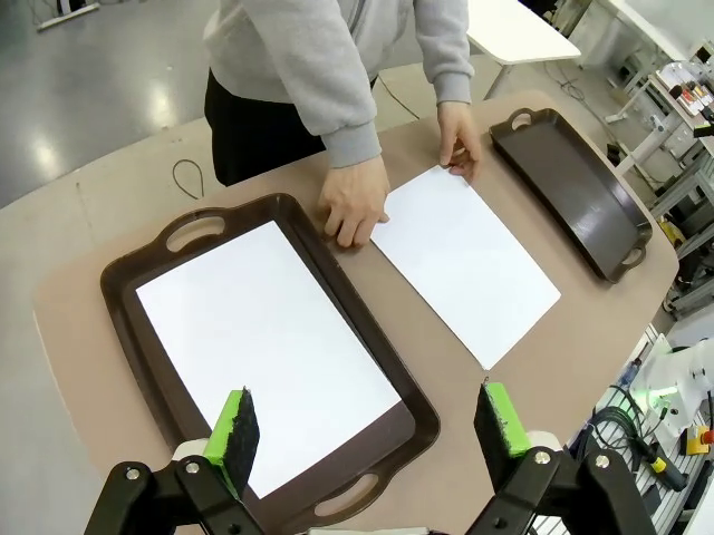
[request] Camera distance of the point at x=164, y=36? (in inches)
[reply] Approximately 80.1 in
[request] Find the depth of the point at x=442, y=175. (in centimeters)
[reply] Approximately 67.5 cm
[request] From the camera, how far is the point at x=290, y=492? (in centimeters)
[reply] Approximately 40.5 cm
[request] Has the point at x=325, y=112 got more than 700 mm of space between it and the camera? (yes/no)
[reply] No
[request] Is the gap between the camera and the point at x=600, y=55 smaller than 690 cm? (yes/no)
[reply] Yes
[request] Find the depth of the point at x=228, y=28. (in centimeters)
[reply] Approximately 53.4 cm
